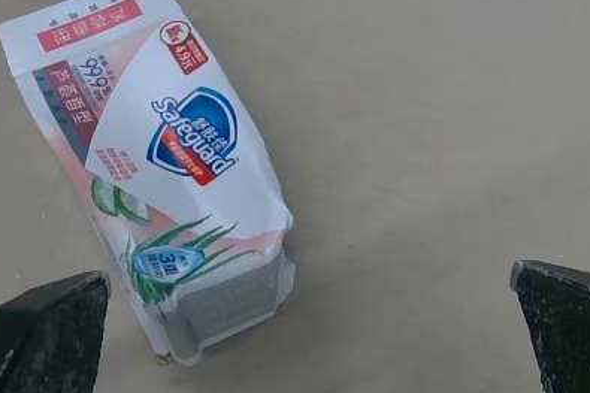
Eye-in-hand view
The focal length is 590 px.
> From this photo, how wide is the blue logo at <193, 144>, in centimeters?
~2.3 cm
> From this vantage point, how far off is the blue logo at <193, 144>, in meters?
~0.166 m
